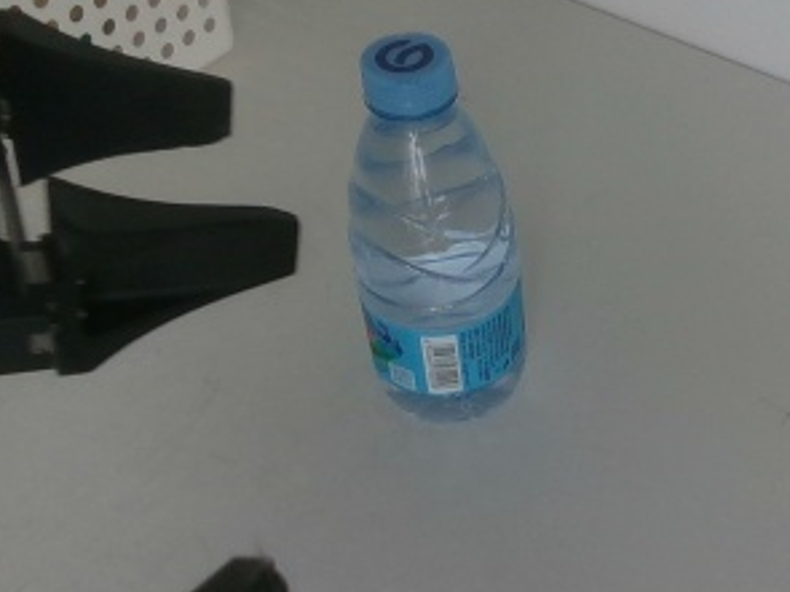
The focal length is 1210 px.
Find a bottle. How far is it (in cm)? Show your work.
Position in the image: (432, 210)
Edge pixels: (353, 239), (508, 213)
Span in the image = sqrt((508 - 353)^2 + (239 - 213)^2) = 157 px
Real span: about 5.8 cm
Depth = focal length * real span / span in the image = 1210 * 5.8 / 157 = 44.7 cm
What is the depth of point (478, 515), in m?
0.487
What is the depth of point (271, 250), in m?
0.359
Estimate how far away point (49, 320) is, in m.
0.319
